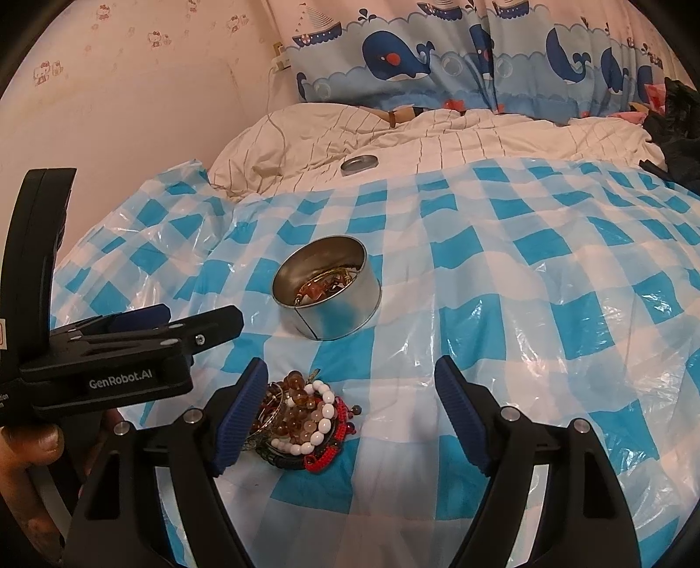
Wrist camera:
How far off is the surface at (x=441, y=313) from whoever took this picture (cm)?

20.6 cm

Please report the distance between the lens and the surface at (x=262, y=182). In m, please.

0.727 m

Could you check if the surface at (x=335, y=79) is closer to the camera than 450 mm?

nope

